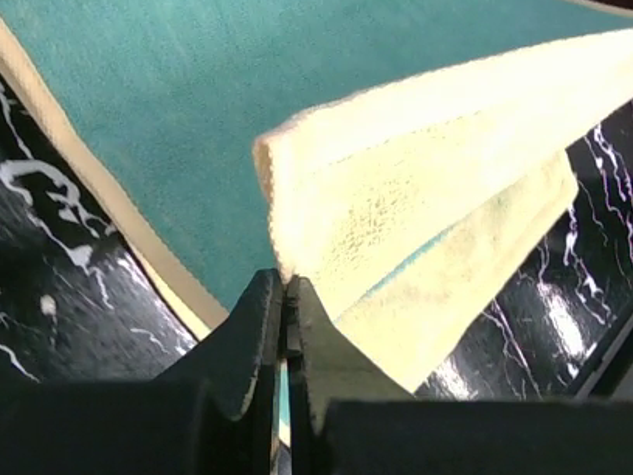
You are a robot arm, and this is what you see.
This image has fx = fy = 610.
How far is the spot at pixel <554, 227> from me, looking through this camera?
Around 374 millimetres.
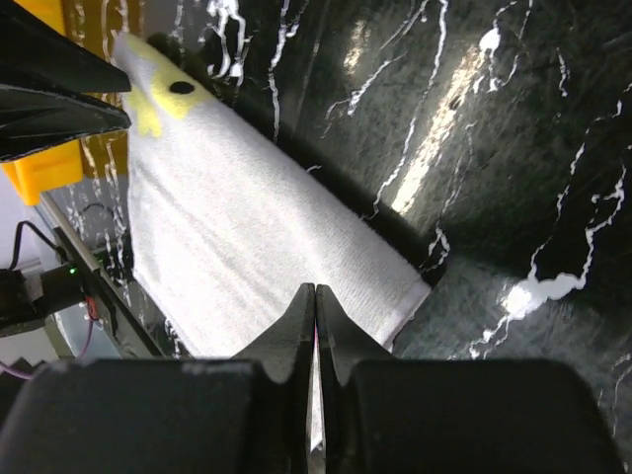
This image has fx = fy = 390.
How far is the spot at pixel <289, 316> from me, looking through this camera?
Around 107 millimetres.
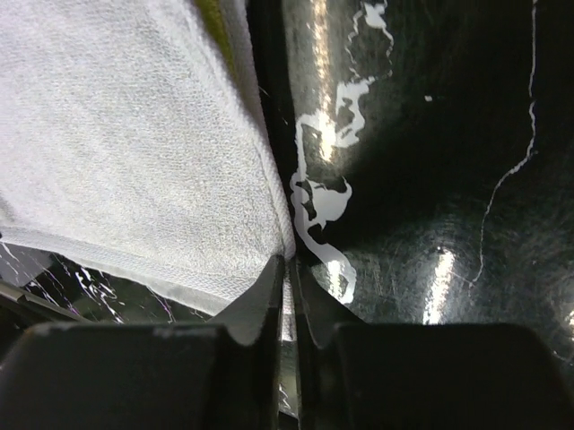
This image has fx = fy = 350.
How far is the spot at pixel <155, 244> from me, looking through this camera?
Around 182 millimetres.
